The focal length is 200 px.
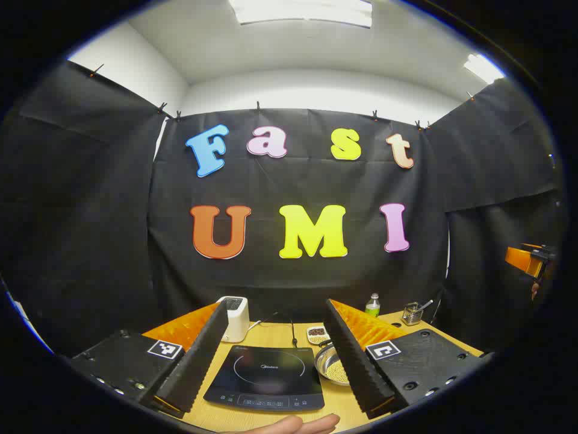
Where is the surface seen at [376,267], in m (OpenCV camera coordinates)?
(0.446, 0.287, 0.880)

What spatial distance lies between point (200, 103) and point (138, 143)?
72.9 centimetres

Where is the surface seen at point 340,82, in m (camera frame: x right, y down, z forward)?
(0.450, -1.282, 1.205)

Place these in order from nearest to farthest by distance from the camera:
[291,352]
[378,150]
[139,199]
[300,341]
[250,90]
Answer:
[291,352] → [300,341] → [139,199] → [378,150] → [250,90]

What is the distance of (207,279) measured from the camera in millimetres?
838

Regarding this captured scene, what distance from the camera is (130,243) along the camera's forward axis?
0.665 m

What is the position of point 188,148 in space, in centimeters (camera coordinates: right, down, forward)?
(-56.5, -44.6, 92.6)

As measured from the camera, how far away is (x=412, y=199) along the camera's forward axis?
91.3cm

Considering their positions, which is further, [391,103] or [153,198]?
[391,103]

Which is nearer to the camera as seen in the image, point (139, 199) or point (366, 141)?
point (139, 199)

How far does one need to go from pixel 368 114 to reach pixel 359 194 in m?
0.717

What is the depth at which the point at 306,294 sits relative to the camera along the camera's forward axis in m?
0.862

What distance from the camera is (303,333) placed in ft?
2.146

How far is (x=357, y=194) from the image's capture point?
963mm

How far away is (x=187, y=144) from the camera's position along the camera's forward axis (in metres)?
0.928

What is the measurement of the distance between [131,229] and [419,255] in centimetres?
146.6

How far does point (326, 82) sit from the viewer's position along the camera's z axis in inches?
47.70

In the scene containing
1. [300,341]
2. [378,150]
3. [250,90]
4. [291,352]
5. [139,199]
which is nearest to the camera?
[291,352]

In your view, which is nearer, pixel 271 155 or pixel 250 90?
pixel 271 155

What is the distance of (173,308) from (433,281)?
1.414 m

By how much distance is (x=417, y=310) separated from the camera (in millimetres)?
568

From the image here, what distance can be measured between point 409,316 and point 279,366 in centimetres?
55.7

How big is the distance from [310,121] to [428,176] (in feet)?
2.671
